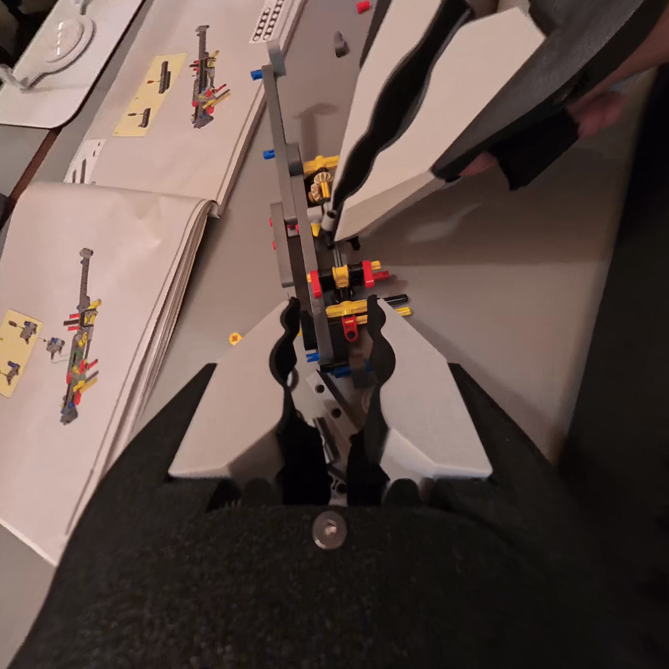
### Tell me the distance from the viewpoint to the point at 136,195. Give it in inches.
9.0 in

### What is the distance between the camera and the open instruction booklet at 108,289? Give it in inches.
8.5 in

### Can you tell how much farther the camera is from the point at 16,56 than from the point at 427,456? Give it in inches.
58.6 in

